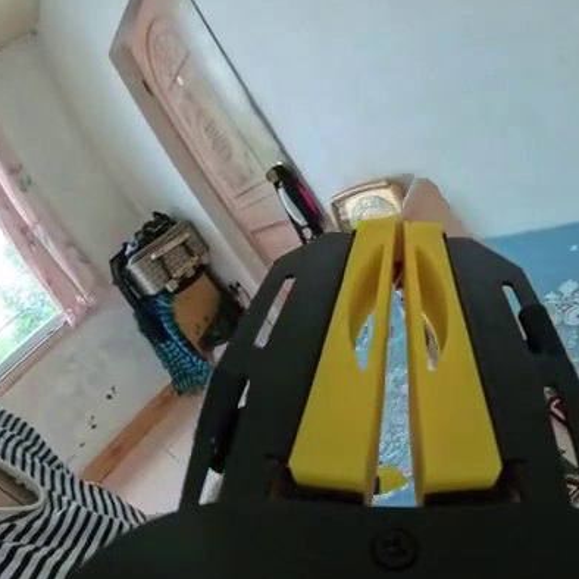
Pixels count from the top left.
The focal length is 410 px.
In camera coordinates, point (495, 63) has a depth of 117.0 cm.
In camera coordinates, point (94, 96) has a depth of 363.5 cm.
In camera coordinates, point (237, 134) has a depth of 257.6 cm.
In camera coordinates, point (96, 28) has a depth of 291.4 cm.
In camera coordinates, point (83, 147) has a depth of 428.7 cm.
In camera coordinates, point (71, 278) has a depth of 418.8 cm.
